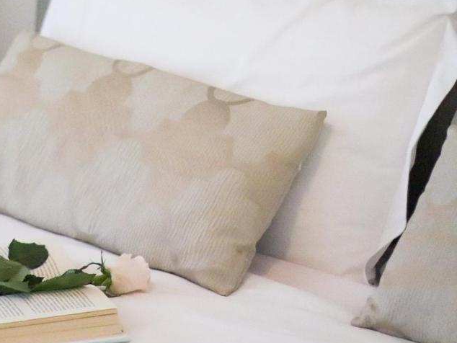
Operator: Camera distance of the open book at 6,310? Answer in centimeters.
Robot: 158.3
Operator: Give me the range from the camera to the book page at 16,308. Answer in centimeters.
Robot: 159.0
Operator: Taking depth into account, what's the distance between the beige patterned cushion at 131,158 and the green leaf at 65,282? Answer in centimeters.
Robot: 24.9
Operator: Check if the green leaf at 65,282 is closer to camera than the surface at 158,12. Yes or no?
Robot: Yes.
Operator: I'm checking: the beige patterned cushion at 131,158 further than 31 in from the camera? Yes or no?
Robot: Yes.
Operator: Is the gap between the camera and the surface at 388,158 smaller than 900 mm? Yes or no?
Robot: No.
